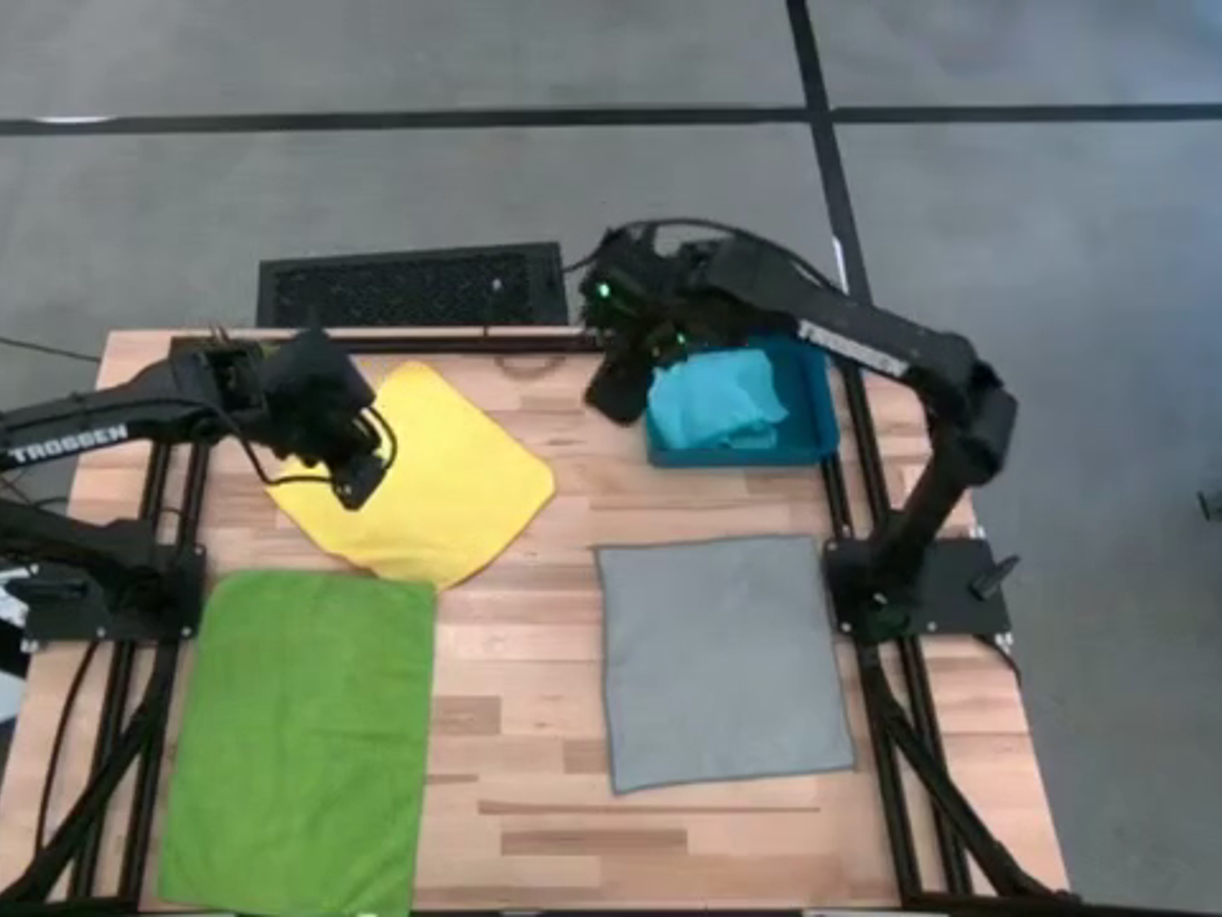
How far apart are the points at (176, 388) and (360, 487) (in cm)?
20.0
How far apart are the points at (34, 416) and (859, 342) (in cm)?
68.0
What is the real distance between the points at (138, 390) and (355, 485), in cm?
21.9
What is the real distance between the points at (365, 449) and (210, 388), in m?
0.17
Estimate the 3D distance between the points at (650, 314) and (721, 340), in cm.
8.3
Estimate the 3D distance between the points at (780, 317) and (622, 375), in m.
0.19
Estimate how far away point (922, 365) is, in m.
0.64
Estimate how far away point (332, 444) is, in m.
0.84
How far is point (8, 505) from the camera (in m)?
0.77
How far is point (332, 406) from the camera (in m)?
0.82
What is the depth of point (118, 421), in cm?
68.6
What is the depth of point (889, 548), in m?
0.89
